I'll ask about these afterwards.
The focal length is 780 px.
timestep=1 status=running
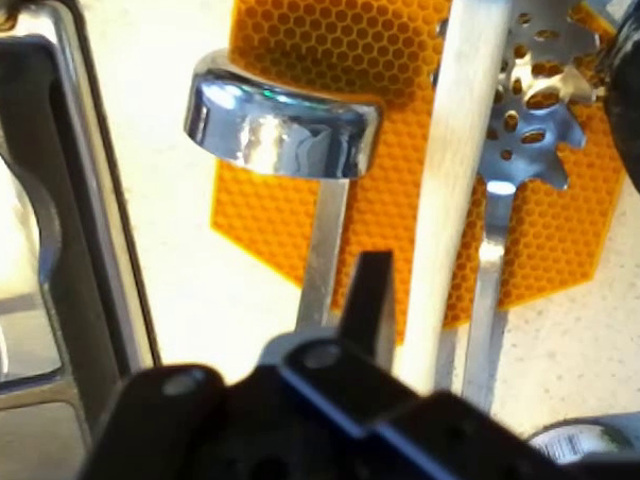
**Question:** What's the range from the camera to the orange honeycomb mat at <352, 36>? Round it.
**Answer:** around 29 cm

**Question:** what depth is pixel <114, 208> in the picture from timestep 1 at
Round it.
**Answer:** around 33 cm

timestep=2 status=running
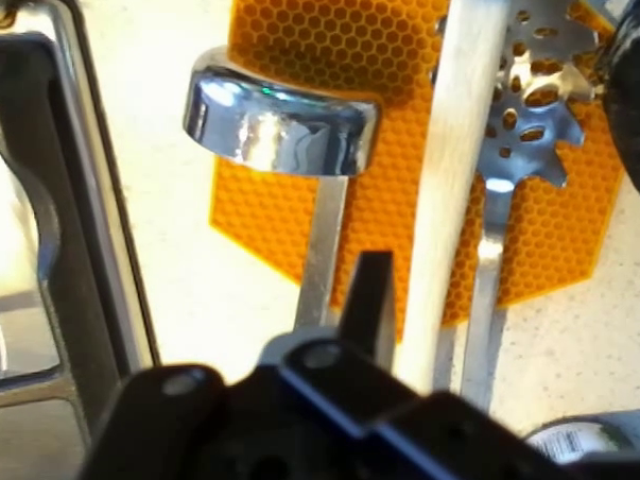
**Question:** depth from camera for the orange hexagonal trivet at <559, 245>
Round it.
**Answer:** around 33 cm

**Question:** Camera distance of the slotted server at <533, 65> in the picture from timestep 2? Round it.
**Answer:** around 27 cm

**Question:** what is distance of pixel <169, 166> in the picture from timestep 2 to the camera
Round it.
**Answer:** around 33 cm

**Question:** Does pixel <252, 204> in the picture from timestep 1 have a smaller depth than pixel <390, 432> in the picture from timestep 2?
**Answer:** nope

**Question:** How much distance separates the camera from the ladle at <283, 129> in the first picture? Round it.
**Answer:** around 24 cm

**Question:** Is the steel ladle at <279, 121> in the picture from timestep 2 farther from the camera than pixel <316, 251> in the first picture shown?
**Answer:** nope

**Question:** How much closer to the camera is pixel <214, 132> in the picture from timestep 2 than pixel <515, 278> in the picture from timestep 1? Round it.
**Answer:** 9 cm

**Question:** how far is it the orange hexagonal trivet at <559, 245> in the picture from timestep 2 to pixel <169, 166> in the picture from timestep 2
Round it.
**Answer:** around 17 cm

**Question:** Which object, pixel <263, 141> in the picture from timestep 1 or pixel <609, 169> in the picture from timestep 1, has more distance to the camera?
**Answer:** pixel <609, 169> in the picture from timestep 1

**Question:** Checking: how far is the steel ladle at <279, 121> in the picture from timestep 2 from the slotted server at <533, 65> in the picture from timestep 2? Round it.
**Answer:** around 9 cm

